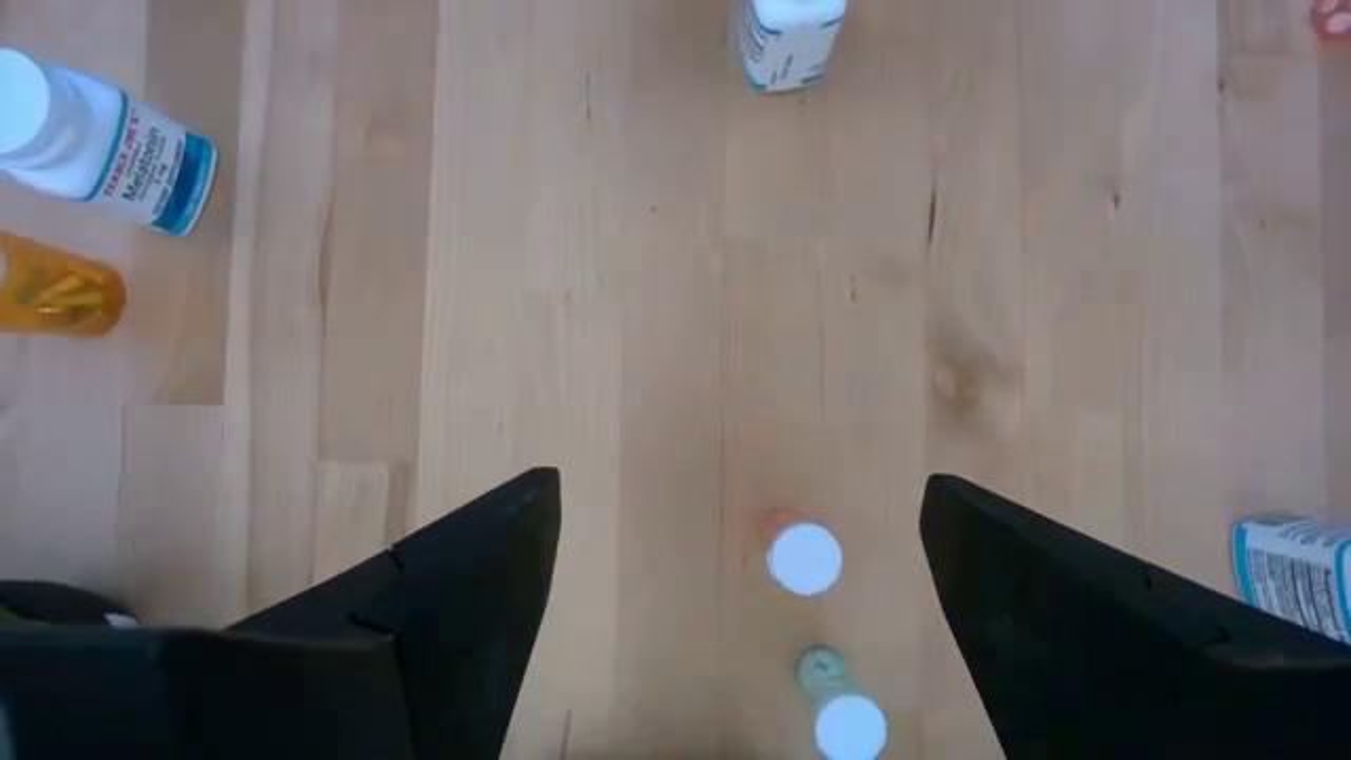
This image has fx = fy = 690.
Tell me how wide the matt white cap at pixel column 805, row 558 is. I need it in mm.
roughly 27 mm
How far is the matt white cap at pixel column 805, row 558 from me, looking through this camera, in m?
roughly 0.253 m
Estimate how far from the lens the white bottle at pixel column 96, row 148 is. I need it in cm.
roughly 26.3 cm
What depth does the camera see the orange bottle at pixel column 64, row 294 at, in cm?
roughly 29.2 cm
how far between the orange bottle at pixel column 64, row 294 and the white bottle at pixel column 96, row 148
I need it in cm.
roughly 7.2 cm
